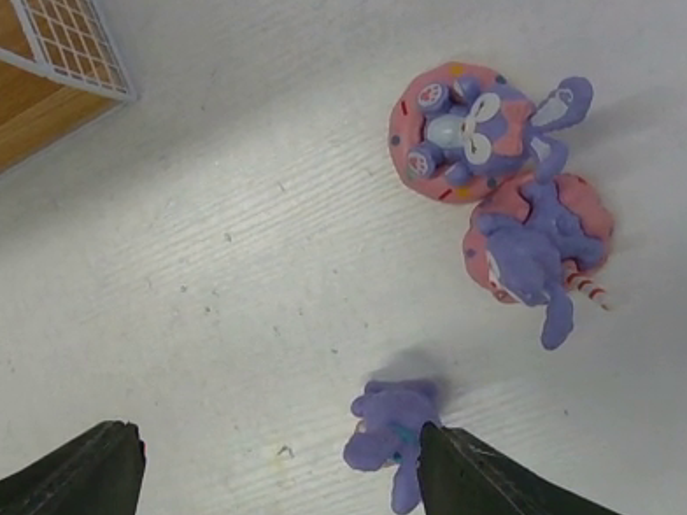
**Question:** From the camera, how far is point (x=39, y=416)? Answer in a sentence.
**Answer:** The z-distance from the camera to point (x=39, y=416) is 0.390 meters.

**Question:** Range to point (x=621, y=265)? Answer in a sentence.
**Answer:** From where the picture was taken, point (x=621, y=265) is about 0.327 meters away.

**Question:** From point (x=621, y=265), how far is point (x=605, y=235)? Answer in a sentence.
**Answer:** Taking depth into account, point (x=621, y=265) and point (x=605, y=235) are 0.022 meters apart.

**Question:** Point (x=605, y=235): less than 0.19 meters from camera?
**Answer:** No.

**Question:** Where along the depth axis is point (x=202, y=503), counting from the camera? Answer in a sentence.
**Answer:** Relative to the camera, point (x=202, y=503) sits at a depth of 0.374 meters.

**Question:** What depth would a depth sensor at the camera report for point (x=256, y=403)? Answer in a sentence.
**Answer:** The estimated depth of point (x=256, y=403) from the camera is 0.364 meters.

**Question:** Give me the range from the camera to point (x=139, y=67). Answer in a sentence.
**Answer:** The range from the camera to point (x=139, y=67) is 0.365 meters.

